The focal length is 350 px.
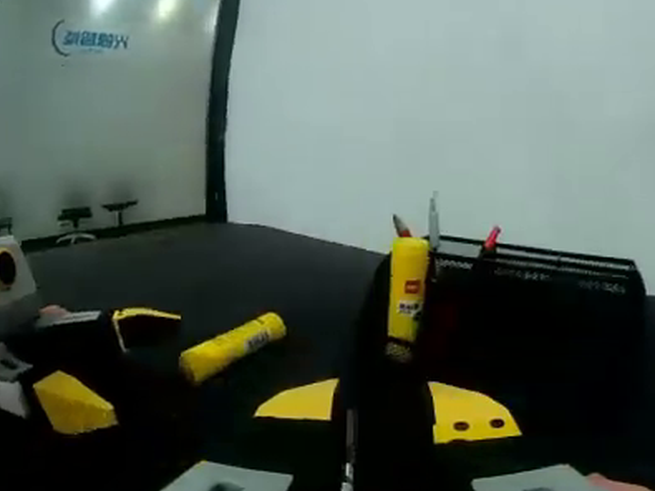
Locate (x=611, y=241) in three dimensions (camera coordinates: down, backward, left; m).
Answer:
(0.001, -0.402, -0.422)

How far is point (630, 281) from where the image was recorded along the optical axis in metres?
0.199

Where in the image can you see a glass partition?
(60, 40)

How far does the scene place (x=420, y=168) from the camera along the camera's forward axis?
60.7 centimetres

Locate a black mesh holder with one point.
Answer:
(541, 299)

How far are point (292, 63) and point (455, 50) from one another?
42.1cm

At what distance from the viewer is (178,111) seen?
3.034 feet

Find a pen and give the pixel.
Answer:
[347, 483]

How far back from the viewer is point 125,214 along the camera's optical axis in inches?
34.23

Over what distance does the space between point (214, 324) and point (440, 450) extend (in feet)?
1.151

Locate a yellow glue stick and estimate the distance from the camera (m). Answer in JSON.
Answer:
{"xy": [407, 291], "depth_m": 0.277}

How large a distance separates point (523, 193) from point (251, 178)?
2.321ft

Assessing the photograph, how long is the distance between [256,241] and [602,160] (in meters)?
0.706

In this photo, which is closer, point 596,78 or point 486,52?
point 596,78

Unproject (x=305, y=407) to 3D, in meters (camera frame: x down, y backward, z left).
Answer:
(0.045, -0.090, 0.007)

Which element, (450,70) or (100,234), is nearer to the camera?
(450,70)

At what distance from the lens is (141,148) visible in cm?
86.9

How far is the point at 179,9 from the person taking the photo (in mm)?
818

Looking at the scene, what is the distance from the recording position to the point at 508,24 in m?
0.440

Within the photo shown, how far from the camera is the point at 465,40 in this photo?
49.9cm

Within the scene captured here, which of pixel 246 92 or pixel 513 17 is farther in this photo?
pixel 246 92
